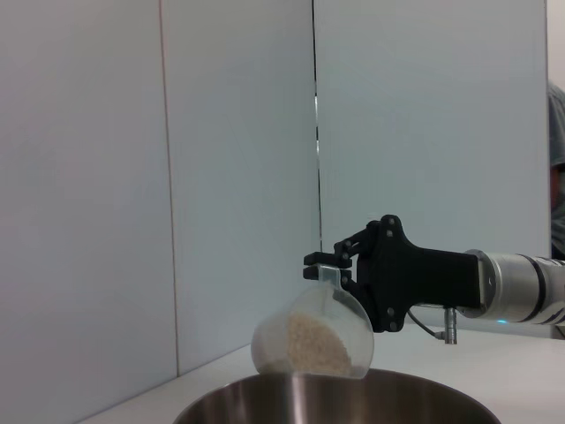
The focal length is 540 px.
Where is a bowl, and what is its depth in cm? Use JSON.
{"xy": [387, 397], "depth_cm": 44.2}
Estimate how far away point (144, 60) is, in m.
0.684
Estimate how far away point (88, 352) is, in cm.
61.0
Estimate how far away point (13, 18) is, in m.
0.538
